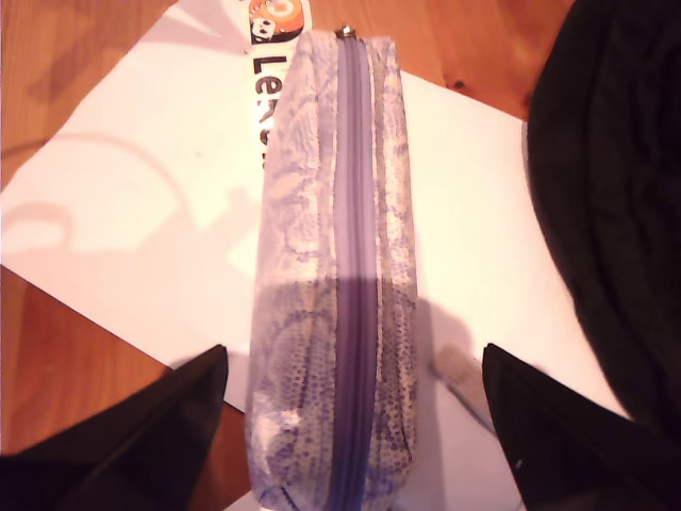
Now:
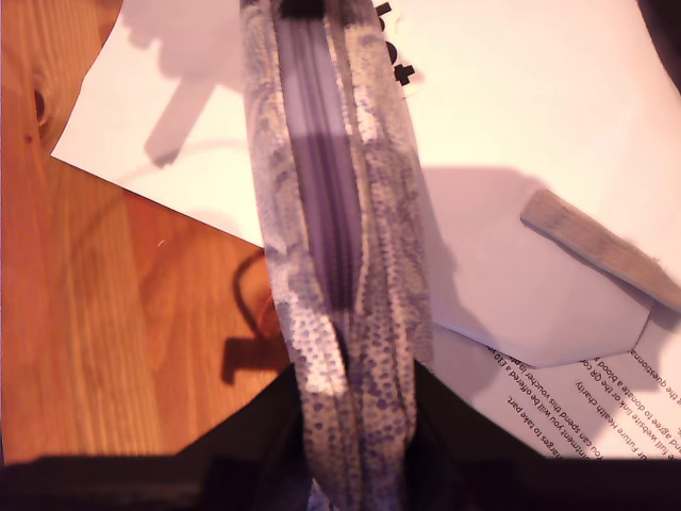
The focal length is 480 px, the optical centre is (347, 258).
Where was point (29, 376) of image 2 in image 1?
out of view
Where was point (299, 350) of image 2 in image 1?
moved
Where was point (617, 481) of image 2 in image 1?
on the gripper
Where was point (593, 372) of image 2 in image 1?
out of view
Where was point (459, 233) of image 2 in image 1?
hidden
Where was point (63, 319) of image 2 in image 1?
out of view
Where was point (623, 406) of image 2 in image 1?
out of view
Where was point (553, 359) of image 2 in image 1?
out of view
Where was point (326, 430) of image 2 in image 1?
moved
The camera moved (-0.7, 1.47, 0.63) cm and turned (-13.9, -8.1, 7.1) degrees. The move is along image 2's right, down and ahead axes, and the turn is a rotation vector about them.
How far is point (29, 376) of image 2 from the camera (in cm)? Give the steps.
In image 1: out of view, so can't triangulate
Estimated depth ≈ 24.4 cm
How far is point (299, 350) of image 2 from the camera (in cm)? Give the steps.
In image 1: it moved, so can't triangulate
Estimated depth ≈ 8.7 cm
